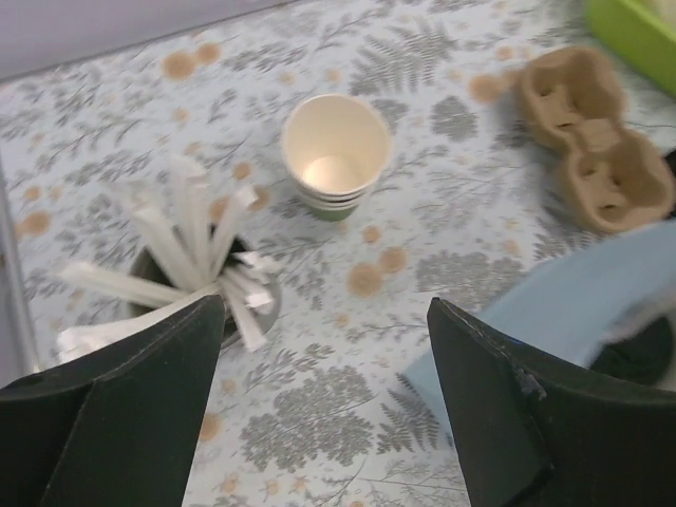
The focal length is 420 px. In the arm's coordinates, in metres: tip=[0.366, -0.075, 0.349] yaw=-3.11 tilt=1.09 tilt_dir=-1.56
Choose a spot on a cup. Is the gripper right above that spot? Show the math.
Cup: pixel (336, 139)
Spot straight below the gripper: (316, 332)
Error right in the picture ≈ 0.013 m
Error up in the picture ≈ 0.155 m
Picture right, in the arm's axes = (cos(yaw), sin(yaw)) = (cos(-3.11), sin(-3.11)) = (-1.000, -0.032)
Picture up, in the arm's axes = (-sin(yaw), cos(yaw)) = (0.032, -1.000)
Move = error right × picture right + error up × picture up = 0.013 × (-1.000, -0.032) + 0.155 × (0.032, -1.000) = (-0.008, -0.155) m
Goal = tip + move = (0.366, -0.075) + (-0.008, -0.155) = (0.358, -0.230) m
Distance to move = √((-0.008)² + (-0.155)²) = 0.155 m
Lined up (within 0.02 m)? 0.155 ≥ 0.02, so no
